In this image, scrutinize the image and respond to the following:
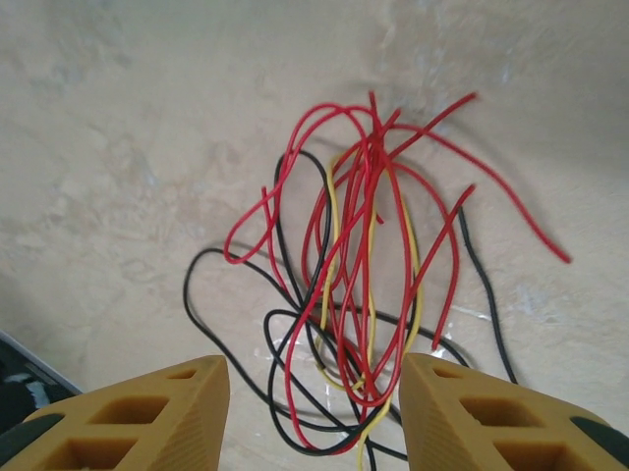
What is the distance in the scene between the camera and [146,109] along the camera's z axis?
1.020 feet

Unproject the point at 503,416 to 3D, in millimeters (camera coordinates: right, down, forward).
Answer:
(36, 35, 72)

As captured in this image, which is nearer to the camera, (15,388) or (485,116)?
(485,116)

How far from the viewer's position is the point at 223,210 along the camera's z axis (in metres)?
0.284

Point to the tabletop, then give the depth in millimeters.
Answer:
(109,137), 330 millimeters

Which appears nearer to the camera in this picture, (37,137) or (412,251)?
(412,251)

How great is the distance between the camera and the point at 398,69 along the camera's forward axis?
228 millimetres

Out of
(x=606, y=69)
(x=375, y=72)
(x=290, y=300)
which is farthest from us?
(x=290, y=300)

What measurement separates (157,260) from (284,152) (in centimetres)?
14.1

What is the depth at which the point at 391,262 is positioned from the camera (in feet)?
0.772

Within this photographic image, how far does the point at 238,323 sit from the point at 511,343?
0.179 m

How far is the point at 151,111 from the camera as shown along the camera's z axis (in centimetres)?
30.9

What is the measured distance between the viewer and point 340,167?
0.246 m

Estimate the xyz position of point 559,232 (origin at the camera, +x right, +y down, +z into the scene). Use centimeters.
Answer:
(12.8, -0.1, 19.9)

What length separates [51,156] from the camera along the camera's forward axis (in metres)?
0.363

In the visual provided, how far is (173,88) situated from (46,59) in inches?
6.37

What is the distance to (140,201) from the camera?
0.319 meters

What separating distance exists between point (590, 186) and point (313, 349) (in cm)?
18.2
